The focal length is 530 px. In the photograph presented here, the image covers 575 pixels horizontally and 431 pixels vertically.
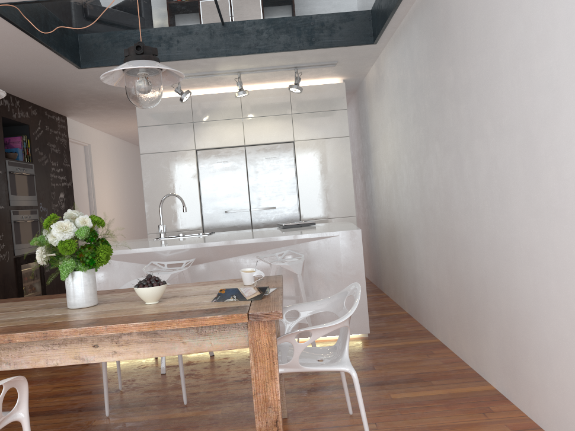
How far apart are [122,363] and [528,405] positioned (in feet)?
9.43

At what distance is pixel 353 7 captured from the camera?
15.3 feet

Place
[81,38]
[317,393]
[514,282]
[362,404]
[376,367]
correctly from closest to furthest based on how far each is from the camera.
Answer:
[362,404], [514,282], [317,393], [376,367], [81,38]

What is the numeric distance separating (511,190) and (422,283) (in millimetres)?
1937

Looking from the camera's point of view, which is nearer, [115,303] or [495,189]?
[115,303]

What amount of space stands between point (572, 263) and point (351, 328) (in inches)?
90.1

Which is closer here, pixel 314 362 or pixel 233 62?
pixel 314 362

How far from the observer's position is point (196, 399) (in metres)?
3.14

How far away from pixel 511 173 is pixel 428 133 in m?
1.35

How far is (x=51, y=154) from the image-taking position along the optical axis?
6.33 meters

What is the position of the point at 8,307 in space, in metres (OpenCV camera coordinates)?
(-1.34, 0.45, 2.53)

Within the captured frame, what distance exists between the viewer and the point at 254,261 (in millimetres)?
4160

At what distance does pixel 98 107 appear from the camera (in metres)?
6.50

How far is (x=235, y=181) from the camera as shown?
19.7 ft

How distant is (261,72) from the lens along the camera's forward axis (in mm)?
5338

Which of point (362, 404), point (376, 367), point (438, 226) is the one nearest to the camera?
point (362, 404)

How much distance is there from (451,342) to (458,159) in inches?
51.7

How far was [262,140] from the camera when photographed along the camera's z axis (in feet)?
19.7

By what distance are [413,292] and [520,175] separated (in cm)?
242

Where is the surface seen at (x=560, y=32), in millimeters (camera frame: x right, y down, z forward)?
(1022, -683, 1968)

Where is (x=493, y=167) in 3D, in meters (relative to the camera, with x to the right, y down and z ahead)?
(1.05, -0.25, 2.69)

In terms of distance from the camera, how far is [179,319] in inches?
75.5
